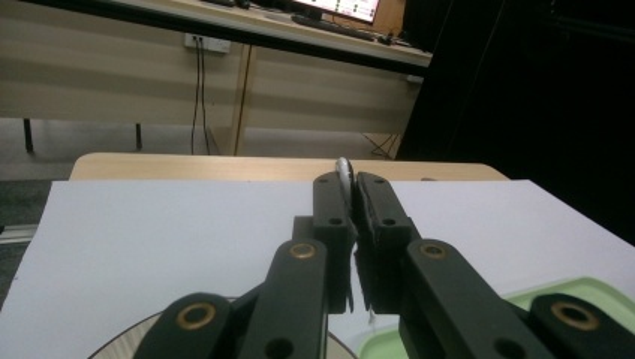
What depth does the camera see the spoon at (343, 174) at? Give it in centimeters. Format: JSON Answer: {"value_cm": 11.4}
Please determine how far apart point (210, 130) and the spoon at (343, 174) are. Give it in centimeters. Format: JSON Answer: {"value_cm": 148.2}
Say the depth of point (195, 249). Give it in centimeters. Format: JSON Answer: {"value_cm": 29.9}
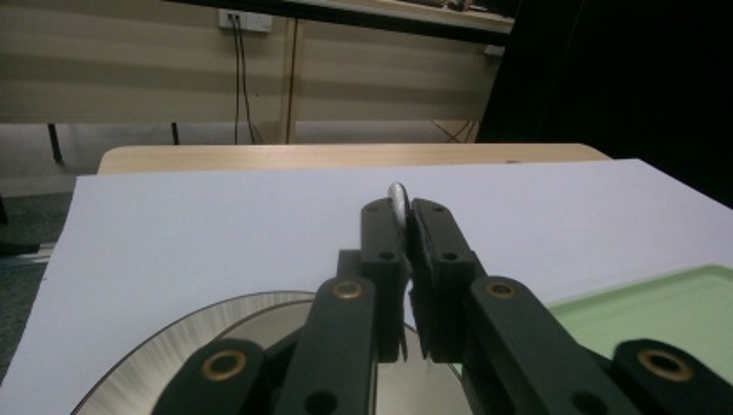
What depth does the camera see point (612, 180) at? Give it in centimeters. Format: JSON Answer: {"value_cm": 54.9}
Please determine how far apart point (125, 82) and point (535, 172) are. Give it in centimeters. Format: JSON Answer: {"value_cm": 127.0}
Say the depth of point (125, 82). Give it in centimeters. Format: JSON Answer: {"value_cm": 120.1}
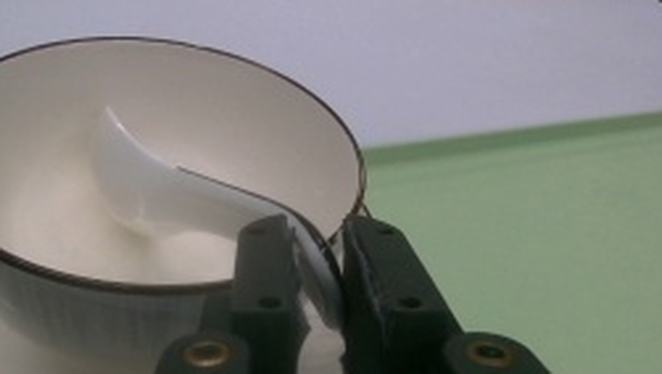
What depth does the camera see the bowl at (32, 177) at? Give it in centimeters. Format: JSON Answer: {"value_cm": 16.4}
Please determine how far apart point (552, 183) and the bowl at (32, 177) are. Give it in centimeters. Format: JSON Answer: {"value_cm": 26.2}
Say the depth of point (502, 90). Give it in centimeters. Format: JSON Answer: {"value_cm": 41.7}
